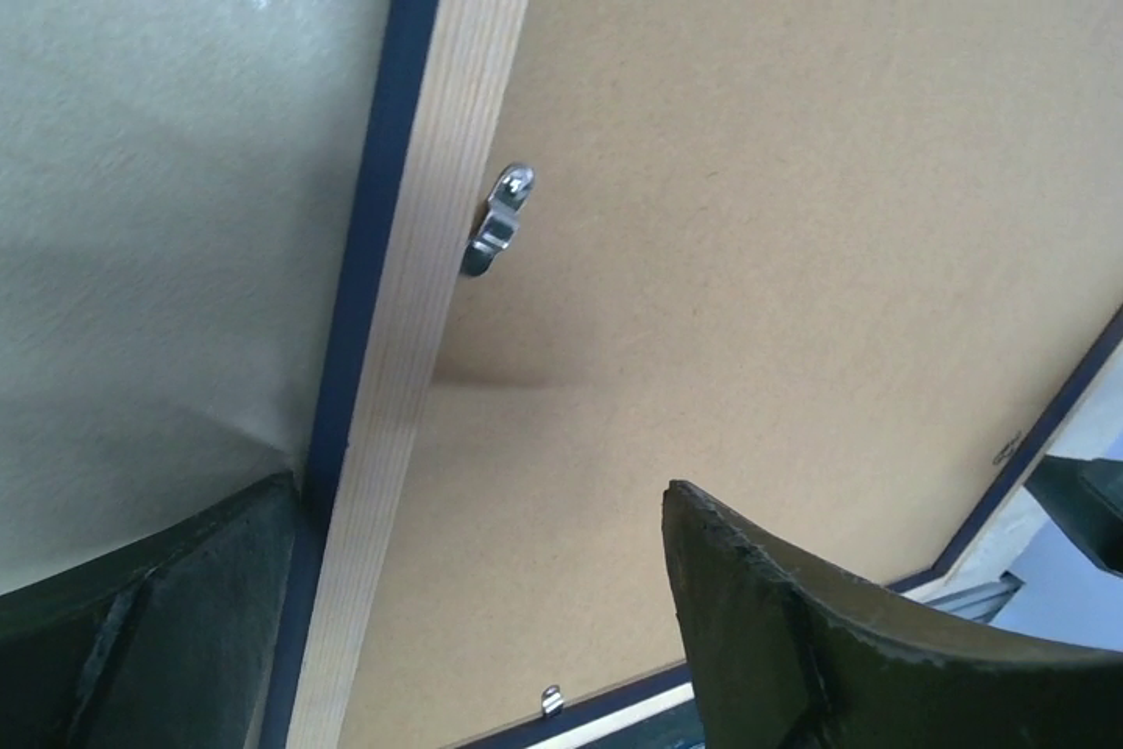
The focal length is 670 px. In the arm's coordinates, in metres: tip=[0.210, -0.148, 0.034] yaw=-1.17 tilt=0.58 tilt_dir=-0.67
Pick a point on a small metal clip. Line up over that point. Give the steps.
Small metal clip: pixel (498, 227)
Spot straight below the gripper: (442, 442)
Offset right in the picture ~ 0.015 m
Offset up in the picture ~ 0.052 m
Picture right, in the arm's axes = (cos(yaw), sin(yaw)) = (cos(-1.17), sin(-1.17)) = (0.390, -0.921)
Picture up, in the arm's axes = (-sin(yaw), cos(yaw)) = (0.921, 0.390)
Move = offset right * picture right + offset up * picture up = 0.015 * (0.390, -0.921) + 0.052 * (0.921, 0.390) = (0.054, 0.006) m
New position = tip + move = (0.210, -0.148) + (0.054, 0.006) = (0.264, -0.142) m
Distance to move = sqrt(0.054**2 + 0.006**2) = 0.054 m
Already lined up (within 0.02 m)? 0.054 >= 0.02, so no
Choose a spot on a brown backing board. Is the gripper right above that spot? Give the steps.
Brown backing board: pixel (819, 272)
Spot straight below the gripper: (442, 442)
Offset right in the picture ~ 0.130 m
Offset up in the picture ~ 0.018 m
Picture right, in the arm's axes = (cos(yaw), sin(yaw)) = (cos(-1.17), sin(-1.17)) = (0.390, -0.921)
Picture up, in the arm's axes = (-sin(yaw), cos(yaw)) = (0.921, 0.390)
Move = offset right * picture right + offset up * picture up = 0.130 * (0.390, -0.921) + 0.018 * (0.921, 0.390) = (0.067, -0.113) m
New position = tip + move = (0.210, -0.148) + (0.067, -0.113) = (0.277, -0.261) m
Distance to move = sqrt(0.067**2 + (-0.113)**2) = 0.131 m
Lined up (within 0.02 m)? 0.131 >= 0.02, so no
